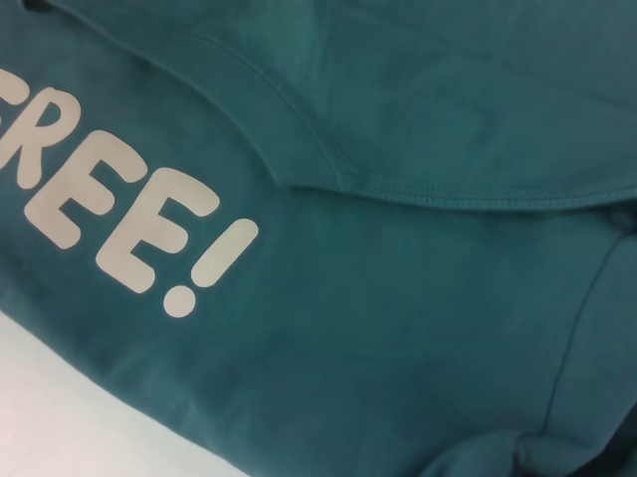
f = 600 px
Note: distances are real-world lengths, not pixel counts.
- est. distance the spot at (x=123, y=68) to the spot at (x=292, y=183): 110 mm
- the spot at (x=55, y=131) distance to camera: 290 mm
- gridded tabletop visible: N
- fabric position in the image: (x=518, y=456)
